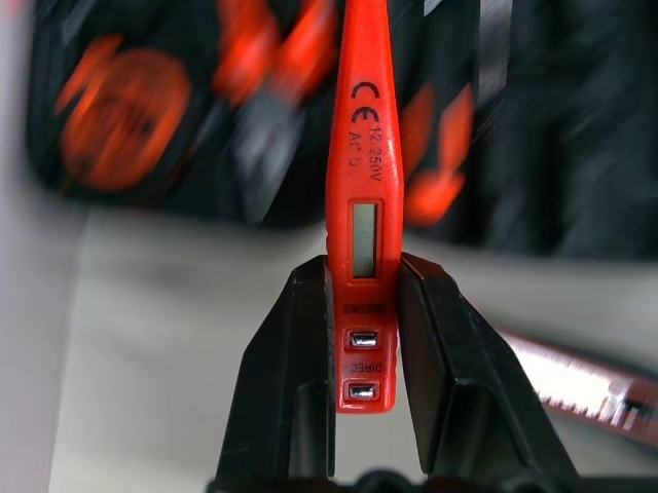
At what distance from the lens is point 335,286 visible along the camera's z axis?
0.300ft

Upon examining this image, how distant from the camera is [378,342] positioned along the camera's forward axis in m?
0.095

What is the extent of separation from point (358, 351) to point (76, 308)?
15.9 cm

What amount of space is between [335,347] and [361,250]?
24 millimetres

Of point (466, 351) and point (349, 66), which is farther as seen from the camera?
point (349, 66)

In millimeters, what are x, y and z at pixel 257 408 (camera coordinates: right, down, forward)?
(-10, 23, 58)

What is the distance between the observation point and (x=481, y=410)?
2.36 inches

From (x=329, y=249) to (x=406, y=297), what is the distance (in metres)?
0.020

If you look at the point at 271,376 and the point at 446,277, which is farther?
the point at 446,277

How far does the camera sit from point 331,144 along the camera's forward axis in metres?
0.088

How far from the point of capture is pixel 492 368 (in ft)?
0.203

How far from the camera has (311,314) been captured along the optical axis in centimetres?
7.3

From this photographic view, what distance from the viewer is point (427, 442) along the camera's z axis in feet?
0.221

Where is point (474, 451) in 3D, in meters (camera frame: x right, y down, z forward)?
(0.022, 0.031, 0.061)

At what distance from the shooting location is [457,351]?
2.50 inches

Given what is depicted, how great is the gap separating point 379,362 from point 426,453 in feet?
0.097

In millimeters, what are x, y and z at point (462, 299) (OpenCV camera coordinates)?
(25, 9, 76)

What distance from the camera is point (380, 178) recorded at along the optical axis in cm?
8.6

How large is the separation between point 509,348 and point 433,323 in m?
0.012

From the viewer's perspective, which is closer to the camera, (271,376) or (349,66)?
(271,376)
